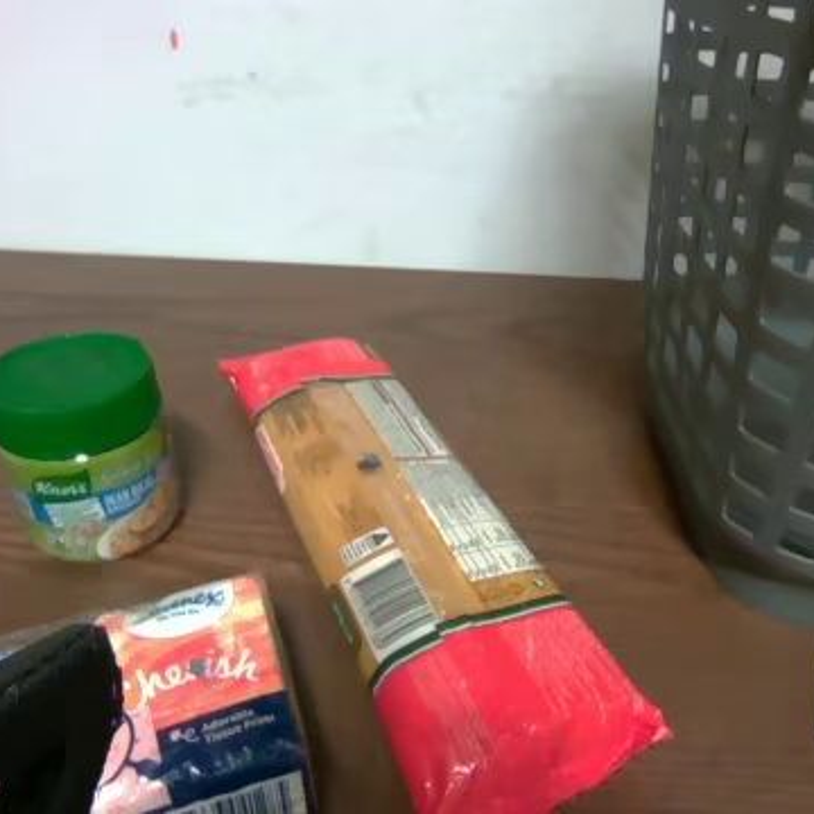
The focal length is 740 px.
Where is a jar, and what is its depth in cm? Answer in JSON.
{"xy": [80, 442], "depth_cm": 28.6}
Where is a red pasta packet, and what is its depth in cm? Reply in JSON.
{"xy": [417, 564], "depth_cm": 29.0}
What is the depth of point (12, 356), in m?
0.30
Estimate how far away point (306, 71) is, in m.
0.54
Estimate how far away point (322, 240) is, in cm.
60.6
